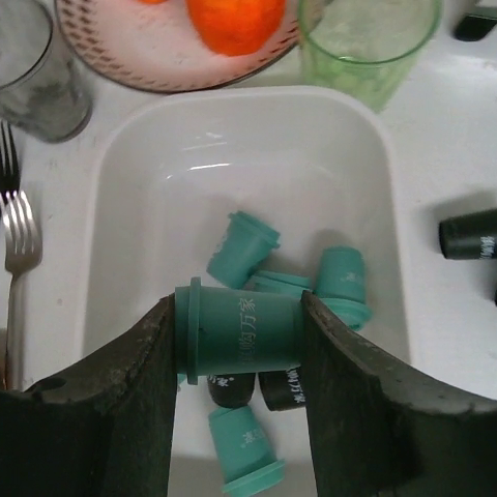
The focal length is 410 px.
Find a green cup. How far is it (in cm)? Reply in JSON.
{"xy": [252, 470], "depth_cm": 20.3}
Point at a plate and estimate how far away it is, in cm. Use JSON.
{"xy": [141, 46], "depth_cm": 30.8}
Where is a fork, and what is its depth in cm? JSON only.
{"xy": [22, 232], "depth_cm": 28.6}
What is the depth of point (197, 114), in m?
0.24
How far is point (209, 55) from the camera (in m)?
0.30
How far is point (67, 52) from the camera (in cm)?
25.8
